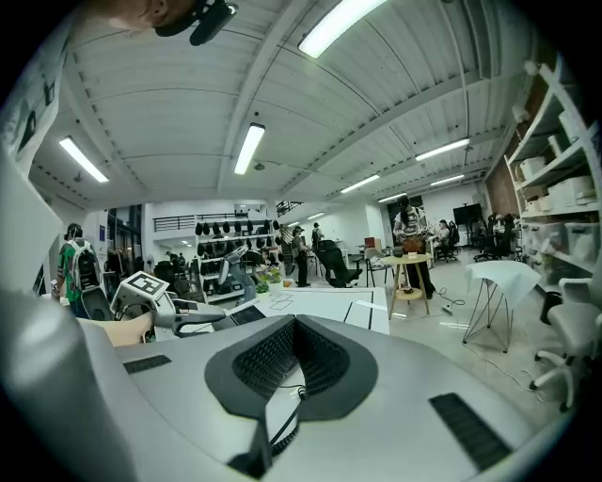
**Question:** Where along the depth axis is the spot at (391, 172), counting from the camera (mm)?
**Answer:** 3468 mm or so.

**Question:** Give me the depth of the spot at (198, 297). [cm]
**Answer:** The spot at (198, 297) sits about 279.7 cm away.

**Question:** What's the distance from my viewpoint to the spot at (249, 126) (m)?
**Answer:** The spot at (249, 126) sits about 1.450 m away.

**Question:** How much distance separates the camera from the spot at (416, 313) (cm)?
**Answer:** 145.0 cm from the camera.

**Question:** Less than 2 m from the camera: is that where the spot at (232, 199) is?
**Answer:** No

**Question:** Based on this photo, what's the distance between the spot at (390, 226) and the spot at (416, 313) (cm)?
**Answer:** My estimate is 446.1 cm.

